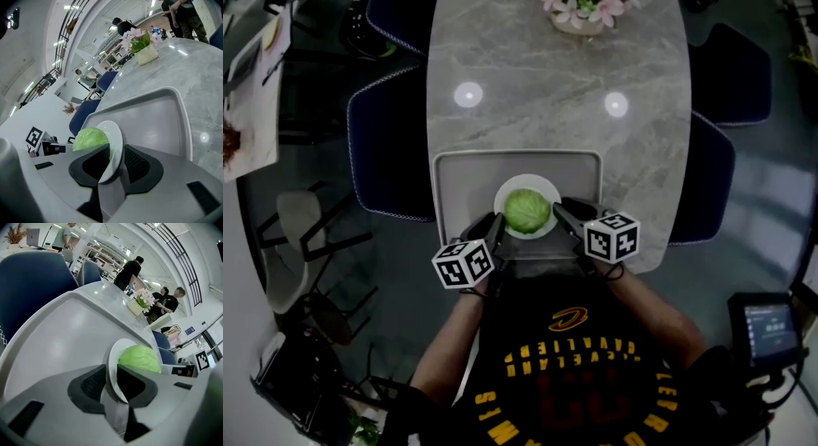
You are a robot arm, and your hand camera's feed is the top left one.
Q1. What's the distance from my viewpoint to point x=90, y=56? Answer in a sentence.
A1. The range from the camera to point x=90, y=56 is 2.273 meters.

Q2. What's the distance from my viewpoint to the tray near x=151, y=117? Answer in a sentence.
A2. The range from the camera to the tray near x=151, y=117 is 0.128 meters.

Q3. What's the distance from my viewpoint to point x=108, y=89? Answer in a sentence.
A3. The range from the camera to point x=108, y=89 is 0.561 meters.

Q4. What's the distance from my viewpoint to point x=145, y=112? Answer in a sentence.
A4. The range from the camera to point x=145, y=112 is 0.146 meters.

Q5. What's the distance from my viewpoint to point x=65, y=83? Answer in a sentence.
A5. The range from the camera to point x=65, y=83 is 3.869 meters.

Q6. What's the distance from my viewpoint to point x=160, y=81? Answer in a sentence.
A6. The range from the camera to point x=160, y=81 is 0.172 meters.

